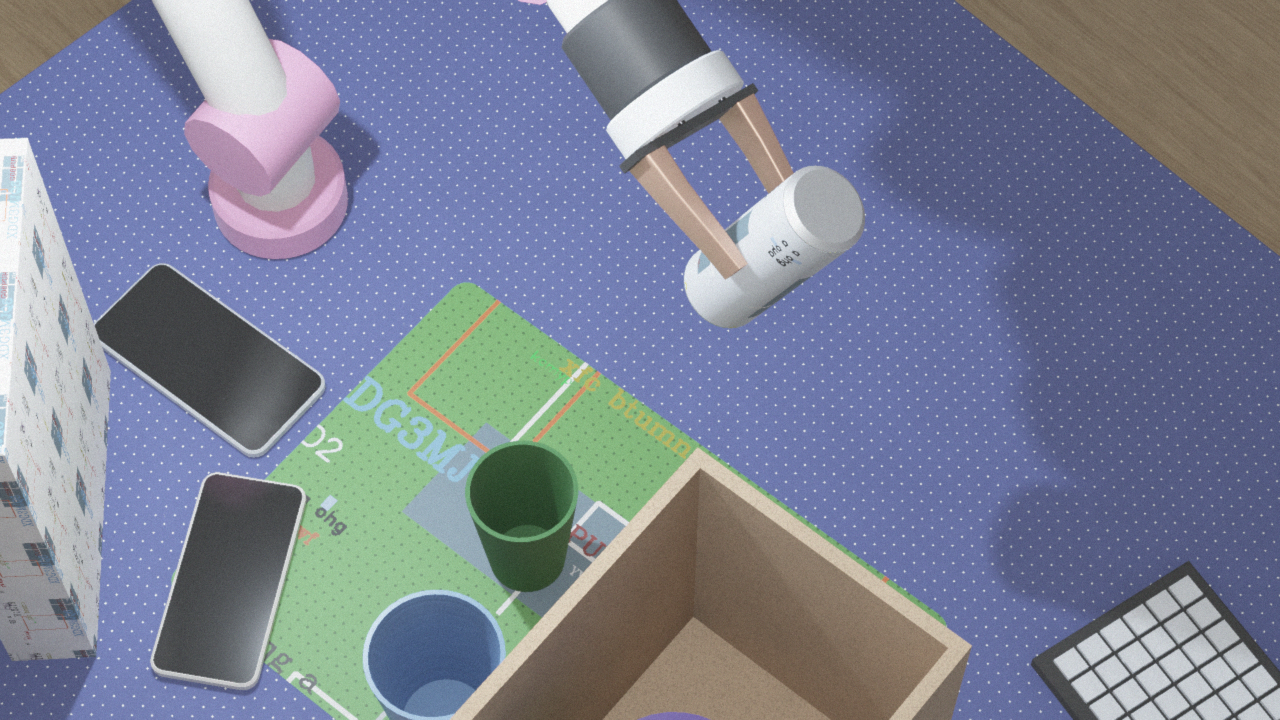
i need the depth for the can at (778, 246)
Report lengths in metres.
roughly 1.50 m
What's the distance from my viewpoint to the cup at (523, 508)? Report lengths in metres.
roughly 1.76 m
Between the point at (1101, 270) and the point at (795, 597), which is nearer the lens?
the point at (795, 597)
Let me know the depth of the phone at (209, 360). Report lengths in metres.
roughly 1.84 m
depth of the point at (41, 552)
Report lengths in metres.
roughly 1.60 m
